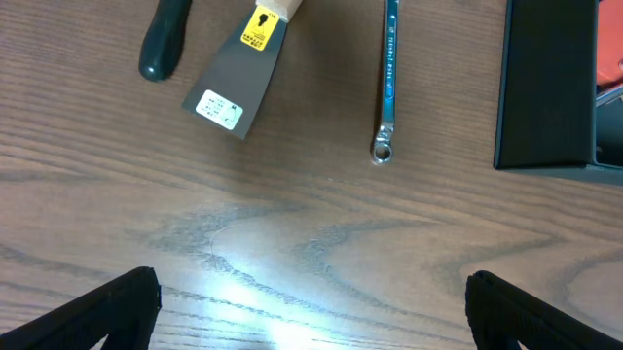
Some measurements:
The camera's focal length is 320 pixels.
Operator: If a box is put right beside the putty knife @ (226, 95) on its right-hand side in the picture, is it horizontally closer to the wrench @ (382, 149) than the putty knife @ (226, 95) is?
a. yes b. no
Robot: a. yes
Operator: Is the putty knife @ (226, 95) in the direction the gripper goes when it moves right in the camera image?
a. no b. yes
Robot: a. no
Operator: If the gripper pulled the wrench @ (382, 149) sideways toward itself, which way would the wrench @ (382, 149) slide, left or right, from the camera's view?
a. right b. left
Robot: b. left
